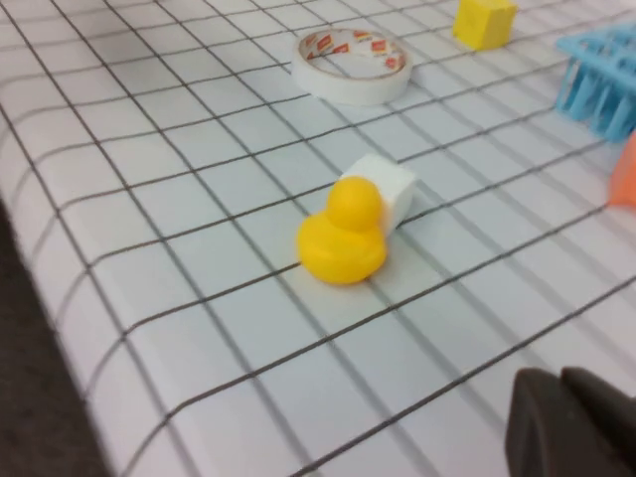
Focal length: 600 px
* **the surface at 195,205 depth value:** 12.9 in
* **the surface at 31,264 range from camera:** 12.5 in
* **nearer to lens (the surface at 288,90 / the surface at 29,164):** the surface at 29,164
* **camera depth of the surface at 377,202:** 11.7 in
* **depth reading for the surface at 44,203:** 12.7 in
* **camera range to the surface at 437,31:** 20.5 in
